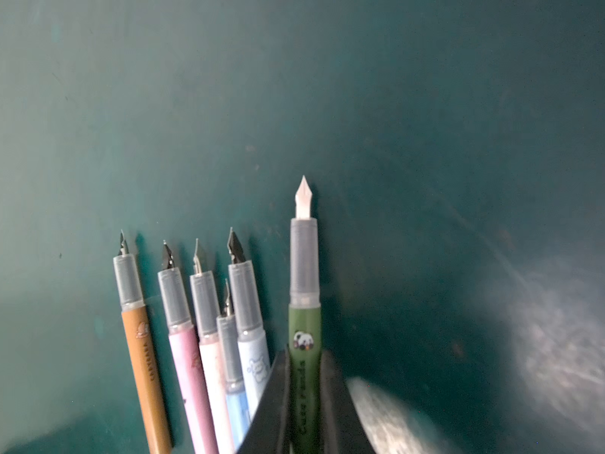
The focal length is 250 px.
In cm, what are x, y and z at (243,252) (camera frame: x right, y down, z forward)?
(-2.7, 1.1, 12.0)

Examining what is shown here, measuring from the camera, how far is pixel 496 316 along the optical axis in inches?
3.01

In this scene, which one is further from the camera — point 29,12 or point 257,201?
point 29,12

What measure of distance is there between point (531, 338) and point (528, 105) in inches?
2.45

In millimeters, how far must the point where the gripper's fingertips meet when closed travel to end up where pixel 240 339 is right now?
30

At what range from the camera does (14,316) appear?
0.861 feet

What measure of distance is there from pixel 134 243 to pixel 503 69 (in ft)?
0.64

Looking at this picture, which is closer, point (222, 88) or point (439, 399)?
point (439, 399)

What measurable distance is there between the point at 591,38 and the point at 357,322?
0.10 m

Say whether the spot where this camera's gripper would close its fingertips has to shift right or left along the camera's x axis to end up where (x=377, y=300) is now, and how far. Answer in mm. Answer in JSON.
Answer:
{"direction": "right", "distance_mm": 27}

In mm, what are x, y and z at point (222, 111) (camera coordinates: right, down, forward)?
(-39, -53, 124)

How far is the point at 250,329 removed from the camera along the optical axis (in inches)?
4.29

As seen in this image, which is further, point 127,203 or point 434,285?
point 127,203

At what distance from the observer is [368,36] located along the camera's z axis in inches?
3.54

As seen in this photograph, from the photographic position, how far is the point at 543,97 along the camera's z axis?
0.07 metres

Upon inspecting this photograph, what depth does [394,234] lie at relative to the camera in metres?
0.09

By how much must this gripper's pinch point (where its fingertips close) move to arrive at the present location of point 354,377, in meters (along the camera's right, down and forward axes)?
(0.019, 0.005, 0.002)

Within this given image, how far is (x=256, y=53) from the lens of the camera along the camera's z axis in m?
0.11

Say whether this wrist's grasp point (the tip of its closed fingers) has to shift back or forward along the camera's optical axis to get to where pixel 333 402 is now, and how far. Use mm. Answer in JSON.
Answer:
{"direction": "back", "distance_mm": 29}

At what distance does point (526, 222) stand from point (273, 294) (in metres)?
0.09

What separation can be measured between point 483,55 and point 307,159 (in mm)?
64

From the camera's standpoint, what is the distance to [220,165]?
0.13 meters

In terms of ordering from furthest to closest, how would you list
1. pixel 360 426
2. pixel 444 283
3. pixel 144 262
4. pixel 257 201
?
pixel 144 262
pixel 257 201
pixel 444 283
pixel 360 426

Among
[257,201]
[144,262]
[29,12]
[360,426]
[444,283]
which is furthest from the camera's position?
[29,12]

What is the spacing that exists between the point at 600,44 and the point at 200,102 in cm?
14.6

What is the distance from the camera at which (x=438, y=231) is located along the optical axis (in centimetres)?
8.2

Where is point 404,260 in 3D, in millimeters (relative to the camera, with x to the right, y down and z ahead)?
(35, 11, 88)
